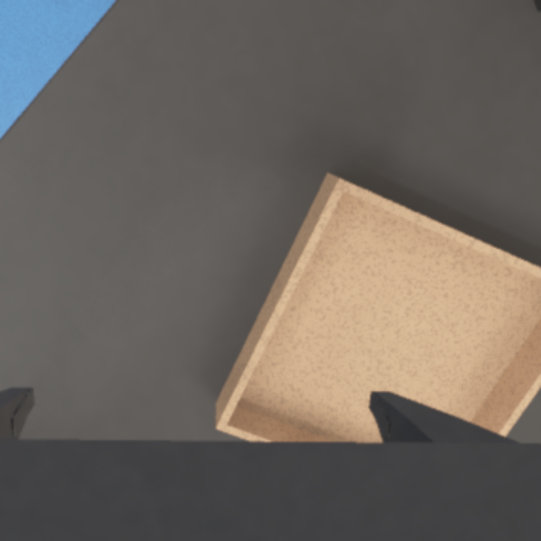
the spot at (523, 199) lateral side relative to the gripper: Right.
gripper tip distance to the tray at (395, 326): 20 centimetres.
end effector lateral offset to the spot at (456, 187): Right by 15 centimetres.
the spot at (242, 317) distance from fingertips: 17 centimetres.
